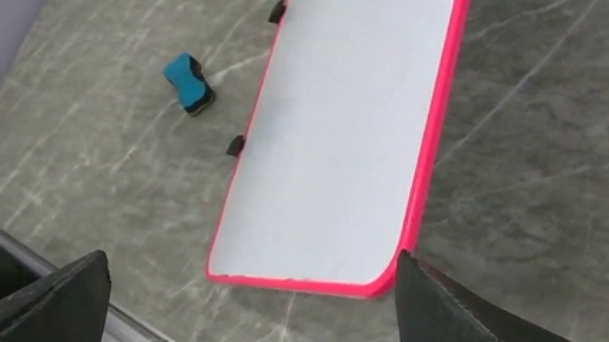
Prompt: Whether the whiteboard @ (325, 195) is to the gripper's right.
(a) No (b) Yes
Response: (b) Yes

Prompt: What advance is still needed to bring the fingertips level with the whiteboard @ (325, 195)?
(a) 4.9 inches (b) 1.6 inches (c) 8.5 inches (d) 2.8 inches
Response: (a) 4.9 inches

